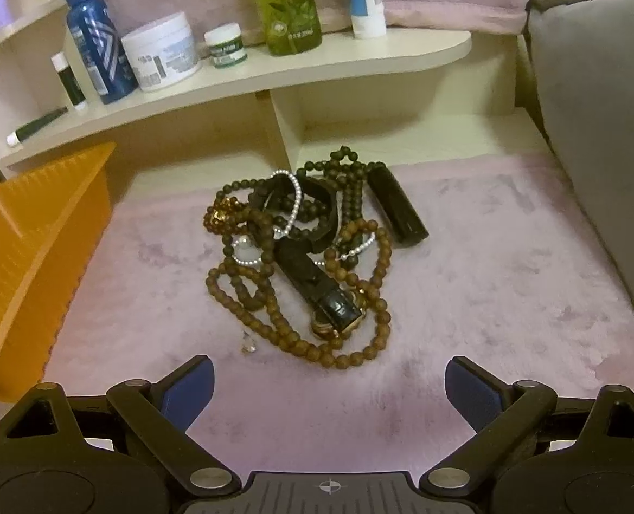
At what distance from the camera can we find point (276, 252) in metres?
0.23

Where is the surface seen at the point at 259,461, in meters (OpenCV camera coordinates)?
(-0.030, 0.105, 0.166)

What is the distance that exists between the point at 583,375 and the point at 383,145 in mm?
242

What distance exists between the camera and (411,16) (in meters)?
0.25

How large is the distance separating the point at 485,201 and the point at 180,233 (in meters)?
0.24

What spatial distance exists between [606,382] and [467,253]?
0.12 m

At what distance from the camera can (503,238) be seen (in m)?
0.21

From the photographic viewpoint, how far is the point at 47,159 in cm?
34.1

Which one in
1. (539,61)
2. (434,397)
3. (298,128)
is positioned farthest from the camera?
(298,128)

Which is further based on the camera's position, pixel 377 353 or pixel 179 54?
pixel 179 54

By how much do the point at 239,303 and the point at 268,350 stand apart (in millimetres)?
42

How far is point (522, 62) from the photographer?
0.893 feet

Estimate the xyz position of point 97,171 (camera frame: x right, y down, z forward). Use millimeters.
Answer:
(-195, -74, 278)

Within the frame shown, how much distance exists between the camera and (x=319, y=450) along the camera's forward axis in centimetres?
16.3

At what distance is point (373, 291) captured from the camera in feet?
0.67

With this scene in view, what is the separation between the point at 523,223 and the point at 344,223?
0.12 m

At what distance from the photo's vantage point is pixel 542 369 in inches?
6.13

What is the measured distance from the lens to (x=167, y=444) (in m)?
0.07

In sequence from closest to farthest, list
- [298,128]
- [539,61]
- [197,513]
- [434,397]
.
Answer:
[197,513], [434,397], [539,61], [298,128]

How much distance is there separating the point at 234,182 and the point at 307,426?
0.21 metres

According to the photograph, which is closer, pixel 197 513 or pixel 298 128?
pixel 197 513

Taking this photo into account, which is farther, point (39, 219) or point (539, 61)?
point (39, 219)

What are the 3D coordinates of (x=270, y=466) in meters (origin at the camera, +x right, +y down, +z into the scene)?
(-0.024, 0.105, 0.163)
